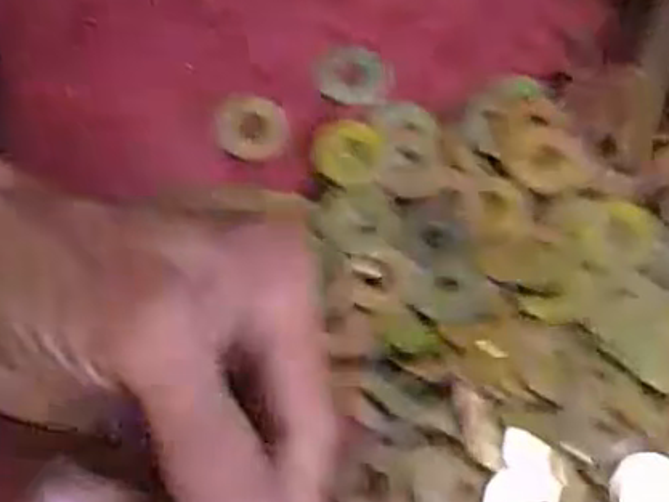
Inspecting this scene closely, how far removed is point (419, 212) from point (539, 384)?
71mm

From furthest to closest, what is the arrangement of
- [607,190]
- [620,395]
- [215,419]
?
[607,190]
[620,395]
[215,419]

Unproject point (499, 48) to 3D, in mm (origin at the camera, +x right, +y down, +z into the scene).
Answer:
(63, -77, 394)

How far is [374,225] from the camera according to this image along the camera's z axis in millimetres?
351

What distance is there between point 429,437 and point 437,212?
0.076m

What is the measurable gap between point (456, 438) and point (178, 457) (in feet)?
0.386

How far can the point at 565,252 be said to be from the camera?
345mm

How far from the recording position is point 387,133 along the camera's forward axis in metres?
0.364

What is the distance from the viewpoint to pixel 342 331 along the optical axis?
339mm

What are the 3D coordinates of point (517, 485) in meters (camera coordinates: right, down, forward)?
(0.057, 0.072, 0.327)

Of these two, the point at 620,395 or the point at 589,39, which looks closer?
the point at 620,395

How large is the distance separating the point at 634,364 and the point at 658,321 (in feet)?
0.058

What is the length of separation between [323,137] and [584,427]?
0.423 feet

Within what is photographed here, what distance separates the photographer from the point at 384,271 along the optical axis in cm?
34.6

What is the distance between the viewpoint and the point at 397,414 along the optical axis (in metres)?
0.338

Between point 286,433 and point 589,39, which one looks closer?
point 286,433

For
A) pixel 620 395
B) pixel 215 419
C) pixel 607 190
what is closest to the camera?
pixel 215 419

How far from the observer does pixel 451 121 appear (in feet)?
1.209

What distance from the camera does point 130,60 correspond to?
53.7 centimetres

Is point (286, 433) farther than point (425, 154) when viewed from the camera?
No

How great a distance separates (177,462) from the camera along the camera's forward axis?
0.799ft

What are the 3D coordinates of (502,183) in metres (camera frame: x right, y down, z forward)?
(0.058, -0.023, 0.360)

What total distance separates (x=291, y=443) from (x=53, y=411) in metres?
0.073
